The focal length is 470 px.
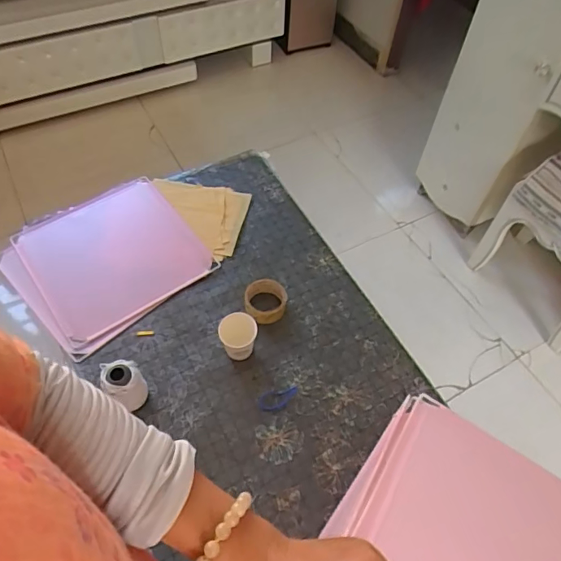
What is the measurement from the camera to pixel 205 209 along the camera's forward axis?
1.16 meters

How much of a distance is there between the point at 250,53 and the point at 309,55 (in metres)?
0.35

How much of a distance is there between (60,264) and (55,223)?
0.10 metres

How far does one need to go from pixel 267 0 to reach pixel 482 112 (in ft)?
4.49

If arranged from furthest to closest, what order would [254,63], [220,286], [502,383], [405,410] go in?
[254,63] > [502,383] > [220,286] > [405,410]

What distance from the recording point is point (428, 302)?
1.62 metres

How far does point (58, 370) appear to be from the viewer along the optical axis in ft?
1.03

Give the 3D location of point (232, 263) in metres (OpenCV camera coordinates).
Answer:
(-0.111, -0.039, 1.091)

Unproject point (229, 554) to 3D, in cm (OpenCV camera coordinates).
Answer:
(-3.3, 17.8, 30.5)

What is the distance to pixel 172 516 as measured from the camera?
0.996 ft

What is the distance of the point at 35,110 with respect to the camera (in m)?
2.04

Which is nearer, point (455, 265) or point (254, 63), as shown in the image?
point (455, 265)

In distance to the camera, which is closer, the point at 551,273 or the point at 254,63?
the point at 551,273

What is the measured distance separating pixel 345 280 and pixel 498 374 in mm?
726

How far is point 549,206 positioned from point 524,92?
327 mm

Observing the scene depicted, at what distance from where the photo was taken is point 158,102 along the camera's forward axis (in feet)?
7.52

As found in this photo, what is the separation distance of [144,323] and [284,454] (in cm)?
39.4

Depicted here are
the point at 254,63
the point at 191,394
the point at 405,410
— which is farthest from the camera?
the point at 254,63

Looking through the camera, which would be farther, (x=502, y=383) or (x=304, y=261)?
(x=502, y=383)

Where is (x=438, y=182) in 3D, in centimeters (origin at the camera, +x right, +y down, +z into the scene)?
(60.5, -37.5, 179.0)

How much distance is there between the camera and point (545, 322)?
171.5cm

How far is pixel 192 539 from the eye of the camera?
1.002 ft

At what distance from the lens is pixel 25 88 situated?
74.05 inches
